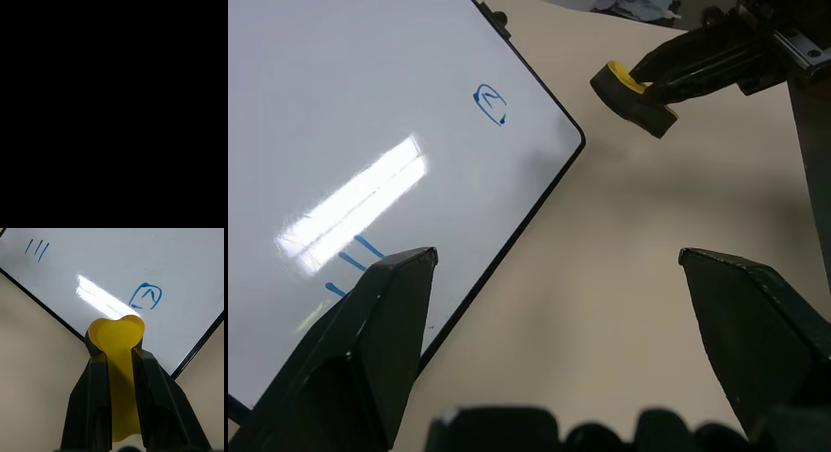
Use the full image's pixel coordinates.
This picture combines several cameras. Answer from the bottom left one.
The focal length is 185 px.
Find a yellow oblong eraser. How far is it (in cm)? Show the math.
Pixel: (117, 349)
Endpoints: (115, 320), (131, 434)
Size in pixels = sqrt((131 - 115)^2 + (434 - 320)^2) = 115 px
Real size: about 6.1 cm
Depth = focal length * real size / size in pixels = 185 * 6.1 / 115 = 9.8 cm
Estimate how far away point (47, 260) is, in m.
0.22
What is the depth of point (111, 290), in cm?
19.7
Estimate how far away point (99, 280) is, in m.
0.20
